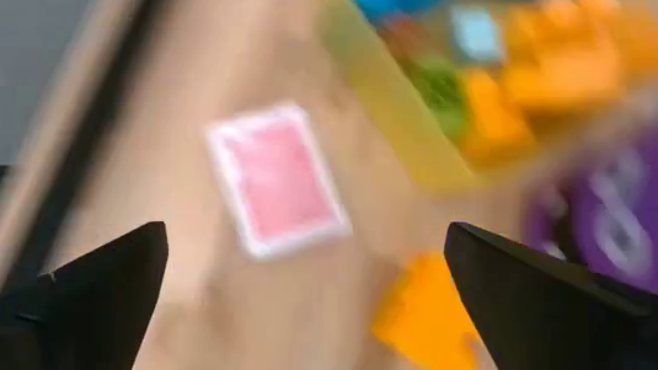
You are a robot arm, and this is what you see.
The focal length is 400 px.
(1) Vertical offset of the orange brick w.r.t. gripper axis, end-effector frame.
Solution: 10.3cm down
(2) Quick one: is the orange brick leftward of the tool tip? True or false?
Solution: False
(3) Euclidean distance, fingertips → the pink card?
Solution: Roughly 15.2cm
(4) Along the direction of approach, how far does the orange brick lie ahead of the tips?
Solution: Roughly 9.5cm
